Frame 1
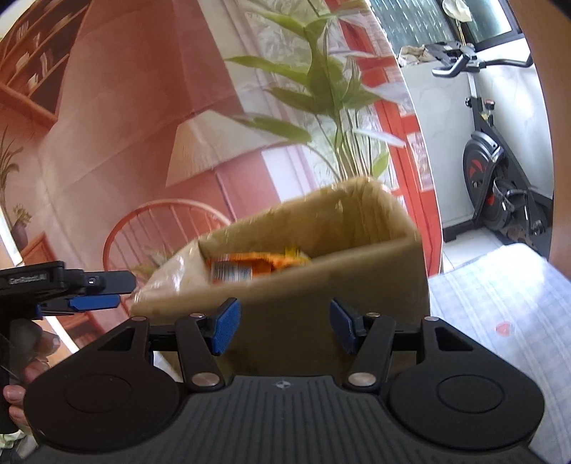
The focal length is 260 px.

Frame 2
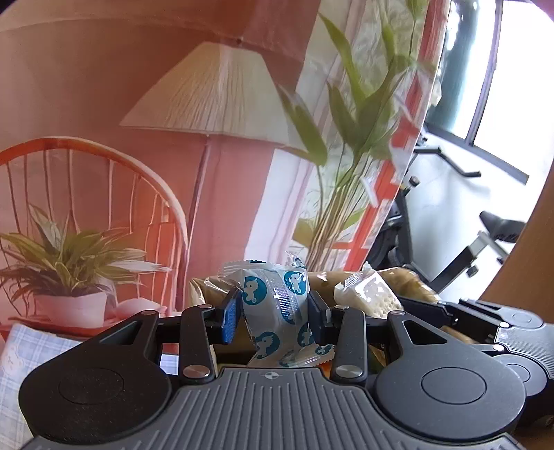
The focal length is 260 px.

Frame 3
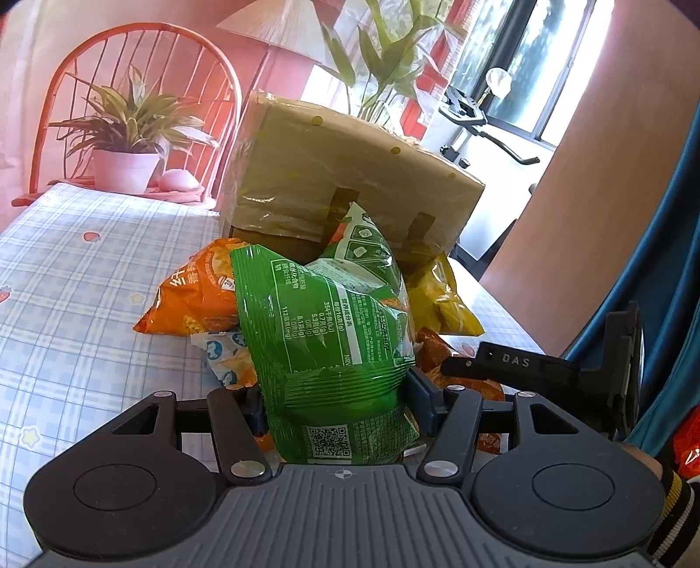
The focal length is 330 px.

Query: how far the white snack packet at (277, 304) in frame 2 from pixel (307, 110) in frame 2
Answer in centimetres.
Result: 32.3 cm
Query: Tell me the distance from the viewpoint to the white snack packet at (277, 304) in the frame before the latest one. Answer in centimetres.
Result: 13.0 cm
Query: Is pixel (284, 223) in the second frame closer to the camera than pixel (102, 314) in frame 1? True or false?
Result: true
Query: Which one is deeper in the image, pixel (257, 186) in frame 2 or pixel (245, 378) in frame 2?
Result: pixel (257, 186) in frame 2
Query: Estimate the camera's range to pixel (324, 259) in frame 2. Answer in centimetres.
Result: 57.9 cm
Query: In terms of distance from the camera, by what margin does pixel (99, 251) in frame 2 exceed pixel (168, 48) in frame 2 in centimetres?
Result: 9.6 cm
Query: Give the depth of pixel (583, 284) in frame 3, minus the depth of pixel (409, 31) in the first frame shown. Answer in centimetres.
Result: -66.3 cm
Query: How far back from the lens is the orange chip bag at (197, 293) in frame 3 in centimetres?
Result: 25.7 cm
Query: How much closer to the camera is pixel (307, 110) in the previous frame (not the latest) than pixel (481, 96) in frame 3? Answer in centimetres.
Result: 122.7 cm
